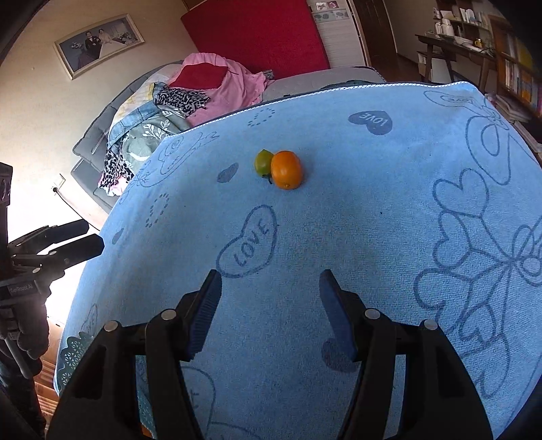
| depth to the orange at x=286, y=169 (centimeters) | 20 |
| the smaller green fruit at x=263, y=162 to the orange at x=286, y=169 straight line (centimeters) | 4 |
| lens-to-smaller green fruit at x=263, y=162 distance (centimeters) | 23 |
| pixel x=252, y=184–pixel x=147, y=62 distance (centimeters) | 269 |
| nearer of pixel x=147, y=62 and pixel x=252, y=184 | pixel x=252, y=184 |
